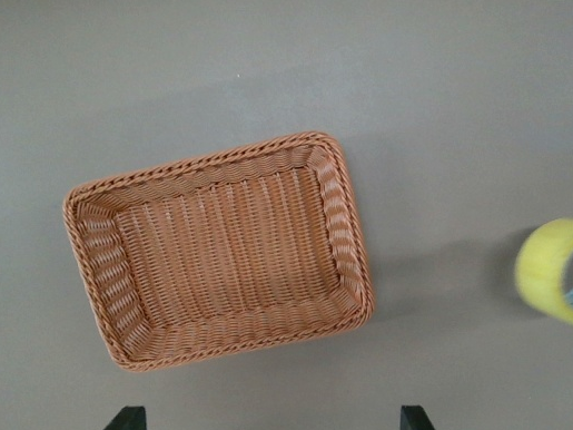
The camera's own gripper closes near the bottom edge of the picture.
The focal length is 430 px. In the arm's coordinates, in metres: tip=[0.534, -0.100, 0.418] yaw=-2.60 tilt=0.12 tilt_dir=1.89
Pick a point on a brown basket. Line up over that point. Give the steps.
Brown basket: pixel (218, 248)
Going straight down, the gripper lands at: (302, 235)
Error right in the picture ≈ -0.113 m
Error up in the picture ≈ -0.017 m
Picture right, in the arm's axes = (cos(yaw), sin(yaw)) = (cos(-2.60), sin(-2.60)) = (-0.857, -0.516)
Picture up, in the arm's axes = (-sin(yaw), cos(yaw)) = (0.516, -0.857)
Move = error right × picture right + error up × picture up = -0.113 × (-0.857, -0.516) + (-0.017) × (0.516, -0.857) = (0.088, 0.073) m
New position = tip + move = (0.534, -0.100) + (0.088, 0.073) = (0.622, -0.027) m
Length of the move = √(0.088² + 0.073²) = 0.114 m
Lined up already (within 0.02 m)? 0.114 ≥ 0.02, so no
